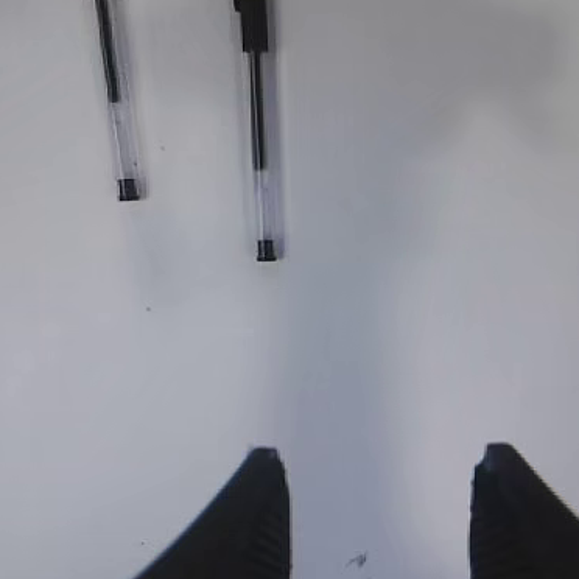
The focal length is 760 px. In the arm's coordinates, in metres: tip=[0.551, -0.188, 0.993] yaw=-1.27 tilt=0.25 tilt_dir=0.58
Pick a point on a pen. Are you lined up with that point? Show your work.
Pen: at (106, 2)
Where the gripper would land: (397, 281)
Gap right in the picture ~ -0.117 m
Gap up in the picture ~ 0.110 m
Picture right, in the arm's axes = (cos(yaw), sin(yaw)) = (cos(-1.27), sin(-1.27)) = (0.296, -0.955)
Picture up, in the arm's axes = (-sin(yaw), cos(yaw)) = (0.955, 0.296)
Move = gap right * picture right + gap up * picture up = -0.117 * (0.296, -0.955) + 0.110 * (0.955, 0.296) = (0.070, 0.144) m
Target = tip + move = (0.551, -0.188) + (0.070, 0.144) = (0.621, -0.044) m
Length of the move = sqrt(0.070**2 + 0.144**2) = 0.160 m
Lined up (within 0.02 m)? 0.160 >= 0.02, so no
